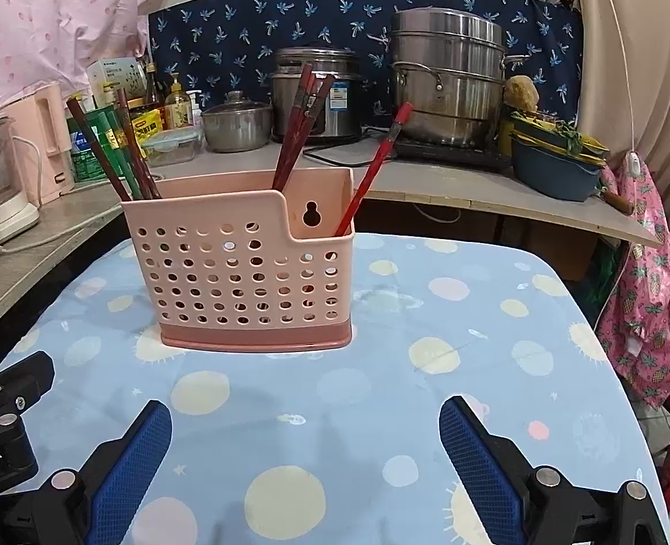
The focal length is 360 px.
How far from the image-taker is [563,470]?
0.195 meters

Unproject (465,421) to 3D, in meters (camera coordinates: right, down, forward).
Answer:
(0.039, 0.042, 0.093)

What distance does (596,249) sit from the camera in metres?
0.703

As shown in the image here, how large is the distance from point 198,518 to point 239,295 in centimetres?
17.4

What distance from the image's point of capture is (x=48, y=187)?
537 millimetres

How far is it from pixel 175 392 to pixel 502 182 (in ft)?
2.350

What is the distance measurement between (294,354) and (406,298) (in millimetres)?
141

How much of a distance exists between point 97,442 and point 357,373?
0.224 m

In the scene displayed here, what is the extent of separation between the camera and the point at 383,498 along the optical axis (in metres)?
0.193

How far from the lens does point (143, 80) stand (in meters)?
1.007

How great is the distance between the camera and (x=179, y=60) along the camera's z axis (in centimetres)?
101.0

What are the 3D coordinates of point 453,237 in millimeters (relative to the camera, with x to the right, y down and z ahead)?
(238, -74, 692)

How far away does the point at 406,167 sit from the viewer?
71.8cm

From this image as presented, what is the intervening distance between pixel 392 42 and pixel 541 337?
70.6 centimetres

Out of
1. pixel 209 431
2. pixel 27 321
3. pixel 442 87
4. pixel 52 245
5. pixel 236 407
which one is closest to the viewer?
pixel 209 431

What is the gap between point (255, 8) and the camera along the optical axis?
0.889 m

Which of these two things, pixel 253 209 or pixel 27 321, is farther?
pixel 27 321

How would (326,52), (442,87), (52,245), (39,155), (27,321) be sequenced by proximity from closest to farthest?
(27,321)
(52,245)
(39,155)
(442,87)
(326,52)

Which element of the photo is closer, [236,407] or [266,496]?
[266,496]

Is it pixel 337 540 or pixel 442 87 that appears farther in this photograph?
pixel 442 87

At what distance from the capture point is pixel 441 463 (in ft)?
0.701

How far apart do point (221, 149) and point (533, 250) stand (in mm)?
775

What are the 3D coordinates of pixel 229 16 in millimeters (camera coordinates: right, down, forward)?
(-319, -848, 911)
